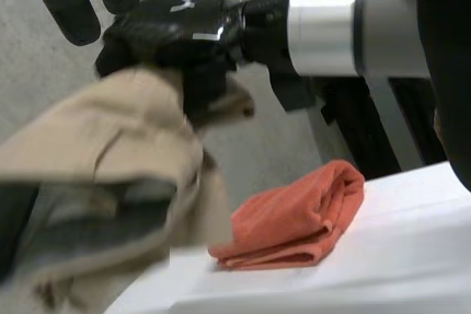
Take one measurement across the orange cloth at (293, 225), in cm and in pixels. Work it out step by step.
Physical size ≈ 25.3 cm
Edge pixels: (217, 260), (364, 194)
Apparent size = sqrt((364 - 217)^2 + (260 - 194)^2) = 161 px
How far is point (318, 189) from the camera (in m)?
0.604
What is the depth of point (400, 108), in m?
1.651
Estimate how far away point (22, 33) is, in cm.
78.5
